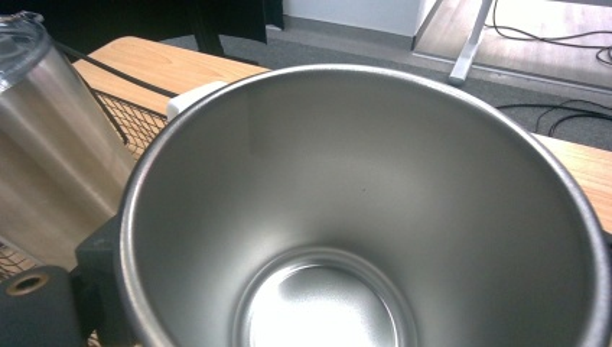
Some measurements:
How far back from the lens is the spot at <576, 123>? [m] A rough figure will do.

1.3 meters, roughly.

how much behind the tumbler seen at <44, 145> is the spot at <147, 64>
[m] A rough figure will do.

0.3 meters, approximately.

What is the distance between the camera and the spot at <168, 18>? [m] A rough figure will do.

1.2 meters or so.

Guess how far the spot at <221, 41> is from the lens. [m] A rough figure will do.

Roughly 1.8 meters from the viewpoint.

How far does the camera sit from the spot at <381, 58>? [m] A rough figure will do.

About 1.6 meters.

Checking: how far is the spot at <422, 70> from my camera right now? [m] A rough figure will do.

Depth: 1.5 meters.

What's the 3D distance the spot at <422, 70> to the tumbler seen at <44, 145>? [m] A rough figure will do.

1.6 meters

From the viewpoint of this shot, is the spot at <23, 54> under 0.2 meters away?

yes

